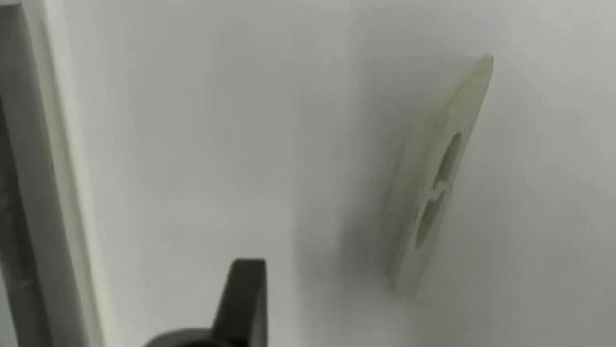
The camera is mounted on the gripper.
Q1. Give me the depth of point (487, 329).
A1. 275 millimetres

Q2. camera to point (401, 246) distance pls
A2. 269 millimetres

Q3. Let me know the depth of point (446, 252).
A3. 268 millimetres

